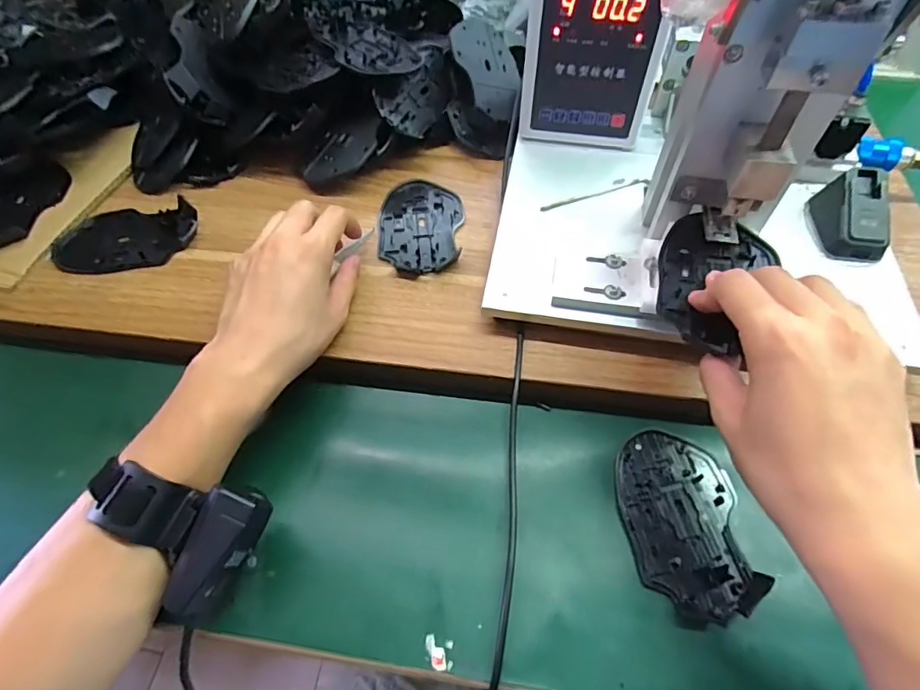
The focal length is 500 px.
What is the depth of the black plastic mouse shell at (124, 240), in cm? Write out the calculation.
Endpoints: (50, 258), (198, 224)
Actual size ≈ 13.2 cm
Size in the image = √((198 − 50)² + (258 − 224)²) = 152 px
Distance = focal length × actual size / size in the image = 500 × 13.2 / 152 = 43.4 cm
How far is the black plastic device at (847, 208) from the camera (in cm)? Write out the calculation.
Endpoints: (852, 167), (852, 261)
Actual size ≈ 7.1 cm
Size in the image = 261 − 167 = 94 px
Distance = focal length × actual size / size in the image = 500 × 7.1 / 94 = 37.8 cm
